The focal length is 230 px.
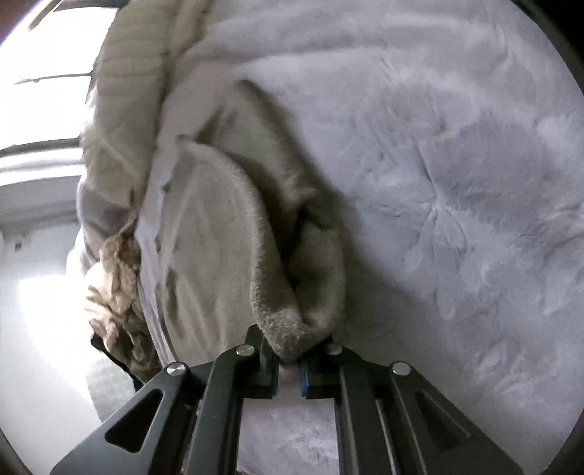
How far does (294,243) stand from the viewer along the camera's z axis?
13.9 centimetres

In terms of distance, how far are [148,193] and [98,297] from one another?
2.170ft

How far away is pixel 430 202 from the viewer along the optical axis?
8.7 centimetres

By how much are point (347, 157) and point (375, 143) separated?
18 millimetres

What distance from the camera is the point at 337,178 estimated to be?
122 mm

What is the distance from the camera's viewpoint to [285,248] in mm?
142

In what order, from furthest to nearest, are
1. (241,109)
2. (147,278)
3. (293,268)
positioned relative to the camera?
1. (147,278)
2. (241,109)
3. (293,268)

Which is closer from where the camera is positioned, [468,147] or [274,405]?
[468,147]

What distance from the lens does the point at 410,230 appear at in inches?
3.72

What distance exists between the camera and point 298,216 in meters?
0.136

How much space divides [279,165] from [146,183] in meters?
0.399

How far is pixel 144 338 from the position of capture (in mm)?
615

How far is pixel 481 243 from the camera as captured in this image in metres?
0.070

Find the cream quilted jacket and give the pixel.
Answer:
(135, 84)

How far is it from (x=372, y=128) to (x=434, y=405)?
125mm

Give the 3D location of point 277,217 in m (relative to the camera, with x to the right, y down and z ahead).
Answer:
(-0.007, -0.020, 0.142)

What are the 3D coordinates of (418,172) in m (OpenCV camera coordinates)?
(0.062, -0.036, 0.089)

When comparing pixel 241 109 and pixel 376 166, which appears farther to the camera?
pixel 241 109
